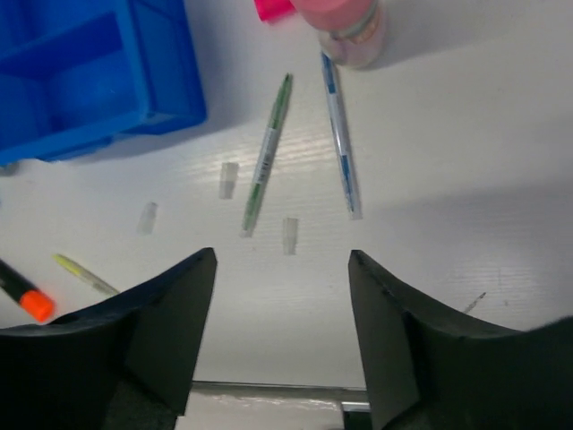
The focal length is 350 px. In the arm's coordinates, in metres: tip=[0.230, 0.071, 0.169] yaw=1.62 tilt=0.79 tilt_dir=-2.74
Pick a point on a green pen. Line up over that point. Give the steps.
Green pen: pixel (279, 109)
Where the gripper would land: (349, 211)
Gap right in the image ≈ -0.060 m
Gap up in the image ≈ 0.083 m
Image right, in the arm's axes = (cos(yaw), sin(yaw)) = (cos(1.62), sin(1.62)) = (-0.049, 0.999)
Image up, in the arm's axes = (-sin(yaw), cos(yaw)) = (-0.999, -0.049)
Move = gap right * image right + gap up * image up = -0.060 * (-0.049, 0.999) + 0.083 * (-0.999, -0.049) = (-0.080, -0.064) m
Target = tip + move = (0.230, 0.071) + (-0.080, -0.064) = (0.150, 0.007) m
Distance to move = sqrt((-0.080)^2 + (-0.064)^2) = 0.102 m
Lined up to begin with (within 0.02 m)? 0.102 >= 0.02, so no
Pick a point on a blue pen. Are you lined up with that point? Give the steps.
Blue pen: pixel (338, 124)
Where the gripper would land: (349, 211)
Gap right in the image ≈ -0.010 m
Gap up in the image ≈ 0.070 m
Image right, in the arm's axes = (cos(yaw), sin(yaw)) = (cos(1.62), sin(1.62)) = (-0.049, 0.999)
Image up, in the arm's axes = (-sin(yaw), cos(yaw)) = (-0.999, -0.049)
Move = gap right * image right + gap up * image up = -0.010 * (-0.049, 0.999) + 0.070 * (-0.999, -0.049) = (-0.069, -0.013) m
Target = tip + move = (0.230, 0.071) + (-0.069, -0.013) = (0.161, 0.058) m
Distance to move = sqrt((-0.069)^2 + (-0.013)^2) = 0.070 m
Lined up (within 0.02 m)? 0.070 >= 0.02, so no
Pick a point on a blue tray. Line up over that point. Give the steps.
Blue tray: pixel (94, 71)
Where the gripper would land: (349, 211)
Gap right in the image ≈ -0.250 m
Gap up in the image ≈ 0.128 m
Image right, in the arm's axes = (cos(yaw), sin(yaw)) = (cos(1.62), sin(1.62)) = (-0.049, 0.999)
Image up, in the arm's axes = (-sin(yaw), cos(yaw)) = (-0.999, -0.049)
Move = gap right * image right + gap up * image up = -0.250 * (-0.049, 0.999) + 0.128 * (-0.999, -0.049) = (-0.116, -0.256) m
Target = tip + move = (0.230, 0.071) + (-0.116, -0.256) = (0.114, -0.185) m
Distance to move = sqrt((-0.116)^2 + (-0.256)^2) = 0.281 m
Lined up to begin with (within 0.02 m)? 0.281 >= 0.02, so no
